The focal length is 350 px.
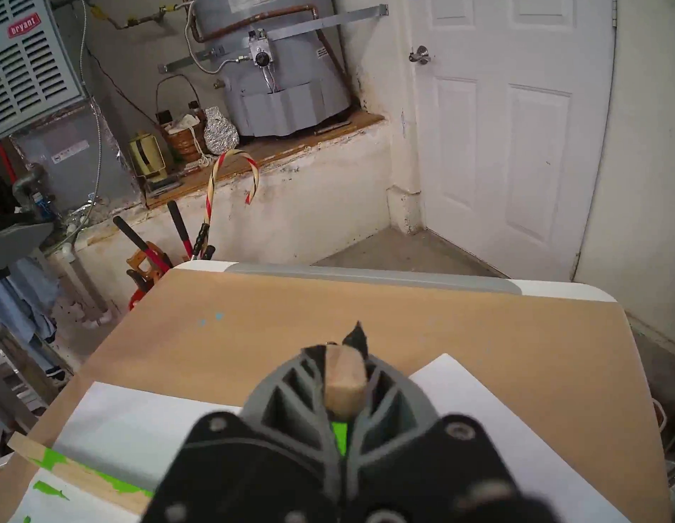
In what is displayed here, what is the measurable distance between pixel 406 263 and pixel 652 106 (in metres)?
1.177

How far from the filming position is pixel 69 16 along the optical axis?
3.120 feet

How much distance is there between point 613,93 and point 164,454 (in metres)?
1.135

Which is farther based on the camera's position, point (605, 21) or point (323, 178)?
point (323, 178)

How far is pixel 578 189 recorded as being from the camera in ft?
3.161

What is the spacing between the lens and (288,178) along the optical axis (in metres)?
1.521

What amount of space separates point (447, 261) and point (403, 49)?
96.1cm

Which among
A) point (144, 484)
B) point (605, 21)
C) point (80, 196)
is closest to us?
point (144, 484)

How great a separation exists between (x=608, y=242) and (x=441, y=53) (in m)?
0.879

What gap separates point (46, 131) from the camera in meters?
1.114

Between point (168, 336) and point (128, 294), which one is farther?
point (128, 294)

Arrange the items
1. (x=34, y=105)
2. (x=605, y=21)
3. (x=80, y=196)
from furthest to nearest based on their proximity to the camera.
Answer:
(x=80, y=196) → (x=34, y=105) → (x=605, y=21)

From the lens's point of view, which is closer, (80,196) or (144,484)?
(144,484)

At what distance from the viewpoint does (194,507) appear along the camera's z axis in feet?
0.178

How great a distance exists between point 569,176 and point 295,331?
100.8 centimetres

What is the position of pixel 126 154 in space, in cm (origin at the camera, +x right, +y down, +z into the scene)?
(-87.3, -44.4, 133.6)

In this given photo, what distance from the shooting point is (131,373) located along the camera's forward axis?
1.302 ft

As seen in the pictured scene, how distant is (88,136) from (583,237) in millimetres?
1803

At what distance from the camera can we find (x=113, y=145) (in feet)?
4.153

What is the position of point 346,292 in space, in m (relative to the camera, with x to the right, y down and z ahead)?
(0.012, 0.039, 0.447)

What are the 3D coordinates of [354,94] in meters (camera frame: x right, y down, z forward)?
(0.090, -0.893, 1.780)

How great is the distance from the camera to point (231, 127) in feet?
5.335

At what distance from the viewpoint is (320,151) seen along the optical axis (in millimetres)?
1540
